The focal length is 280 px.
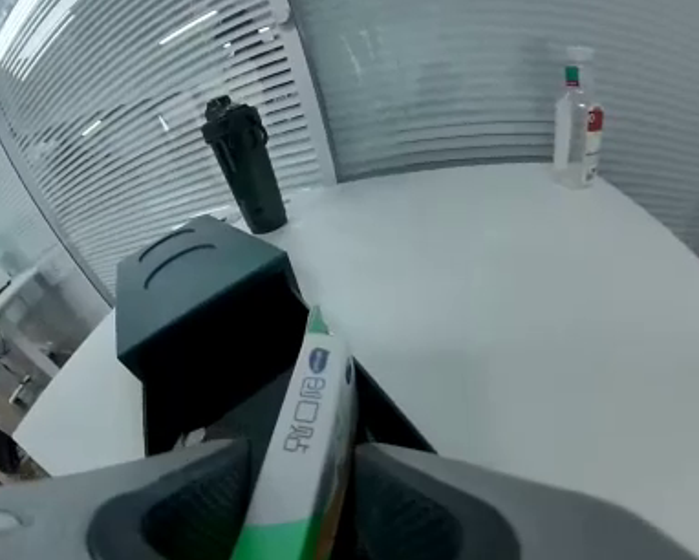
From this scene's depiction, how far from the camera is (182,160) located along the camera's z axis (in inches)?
22.61

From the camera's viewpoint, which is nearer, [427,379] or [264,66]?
[427,379]

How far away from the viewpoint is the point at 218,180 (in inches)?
23.80

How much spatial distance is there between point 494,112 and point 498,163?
0.322 feet

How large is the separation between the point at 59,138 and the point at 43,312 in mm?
1319

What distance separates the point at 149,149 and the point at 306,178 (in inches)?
16.50

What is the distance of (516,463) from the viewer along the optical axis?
0.128 m

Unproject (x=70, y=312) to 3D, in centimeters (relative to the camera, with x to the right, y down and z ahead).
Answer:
(-149.2, 14.2, 102.2)

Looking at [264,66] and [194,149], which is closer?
[264,66]

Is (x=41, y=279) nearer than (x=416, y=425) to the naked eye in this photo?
No

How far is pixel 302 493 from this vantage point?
7.6 cm

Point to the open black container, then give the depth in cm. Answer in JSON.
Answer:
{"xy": [183, 324], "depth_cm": 17.0}

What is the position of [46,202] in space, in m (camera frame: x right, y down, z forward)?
(-1.106, -0.335, 0.649)

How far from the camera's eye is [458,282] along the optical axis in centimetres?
26.0

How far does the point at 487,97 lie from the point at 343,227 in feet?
1.269

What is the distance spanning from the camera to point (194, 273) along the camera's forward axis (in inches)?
8.62

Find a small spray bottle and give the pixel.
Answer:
(577,119)

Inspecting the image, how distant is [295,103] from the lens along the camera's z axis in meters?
0.496

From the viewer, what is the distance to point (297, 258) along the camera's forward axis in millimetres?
348
